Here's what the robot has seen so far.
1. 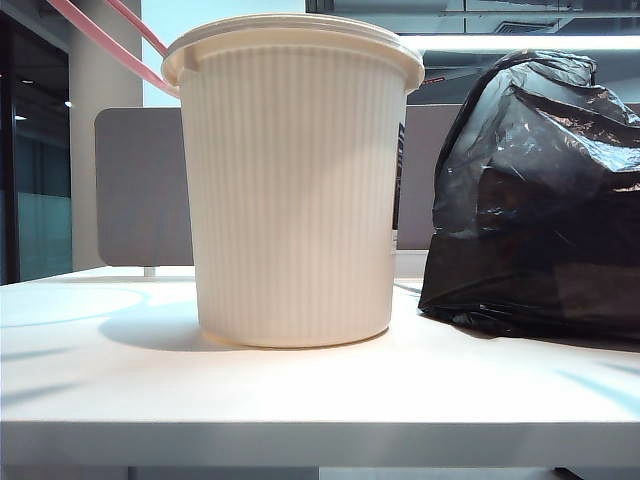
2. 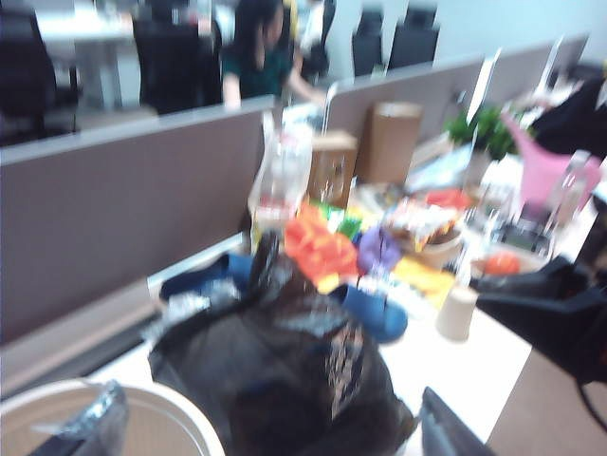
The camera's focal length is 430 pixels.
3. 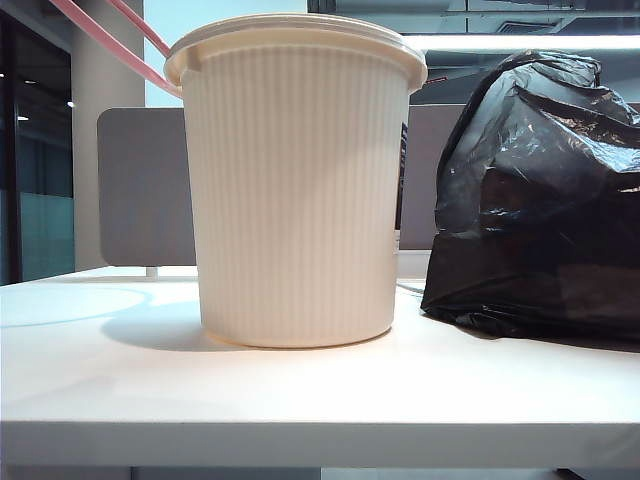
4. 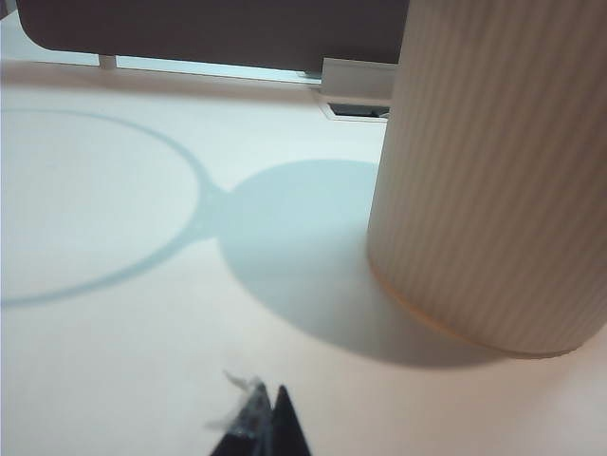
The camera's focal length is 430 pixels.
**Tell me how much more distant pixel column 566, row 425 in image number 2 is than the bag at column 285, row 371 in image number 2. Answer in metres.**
1.16

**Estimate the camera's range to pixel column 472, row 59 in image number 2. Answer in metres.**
1.86

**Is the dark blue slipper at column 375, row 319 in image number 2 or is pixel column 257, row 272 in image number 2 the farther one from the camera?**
dark blue slipper at column 375, row 319 in image number 2

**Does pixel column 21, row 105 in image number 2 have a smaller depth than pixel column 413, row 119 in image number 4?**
No

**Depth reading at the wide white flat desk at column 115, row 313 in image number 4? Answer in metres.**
0.27

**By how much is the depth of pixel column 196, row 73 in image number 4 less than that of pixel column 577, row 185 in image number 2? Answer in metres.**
0.56

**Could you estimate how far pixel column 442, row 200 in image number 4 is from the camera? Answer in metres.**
0.26

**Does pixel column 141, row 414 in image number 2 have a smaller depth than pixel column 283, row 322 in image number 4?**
No

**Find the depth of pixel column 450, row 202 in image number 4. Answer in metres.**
0.25

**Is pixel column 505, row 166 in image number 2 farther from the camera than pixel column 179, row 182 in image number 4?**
Yes

